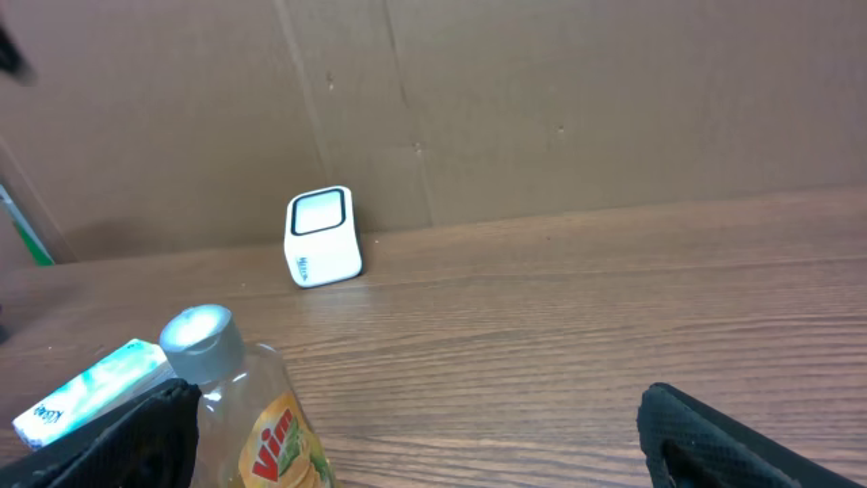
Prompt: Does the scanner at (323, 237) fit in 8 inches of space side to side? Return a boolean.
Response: true

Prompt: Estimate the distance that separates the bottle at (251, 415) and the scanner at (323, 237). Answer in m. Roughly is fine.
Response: It's about 0.35 metres.

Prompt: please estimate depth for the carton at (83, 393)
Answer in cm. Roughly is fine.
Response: Its depth is about 25 centimetres.

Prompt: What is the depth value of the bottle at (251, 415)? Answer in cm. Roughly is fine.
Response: Around 20 centimetres.

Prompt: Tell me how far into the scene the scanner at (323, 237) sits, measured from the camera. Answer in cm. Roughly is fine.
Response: Maybe 54 centimetres.

